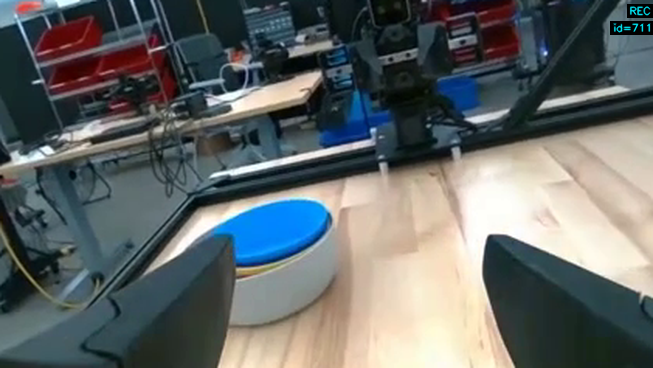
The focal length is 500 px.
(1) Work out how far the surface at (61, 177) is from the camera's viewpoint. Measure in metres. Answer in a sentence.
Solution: The camera is separated from the surface at (61, 177) by 2.74 metres.
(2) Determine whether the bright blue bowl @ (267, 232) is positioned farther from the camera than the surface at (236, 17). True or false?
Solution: False
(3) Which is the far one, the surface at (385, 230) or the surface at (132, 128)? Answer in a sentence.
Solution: Depth comparison of the surface at (385, 230) and the surface at (132, 128): the farther is the surface at (132, 128).
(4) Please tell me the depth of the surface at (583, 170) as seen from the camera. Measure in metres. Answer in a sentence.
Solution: In this image, the depth of the surface at (583, 170) is roughly 0.62 metres.
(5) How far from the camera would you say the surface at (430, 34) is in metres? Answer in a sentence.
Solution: The z-distance from the camera to the surface at (430, 34) is 0.56 metres.
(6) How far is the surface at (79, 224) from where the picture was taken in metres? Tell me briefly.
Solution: The surface at (79, 224) is at a depth of 2.81 metres.
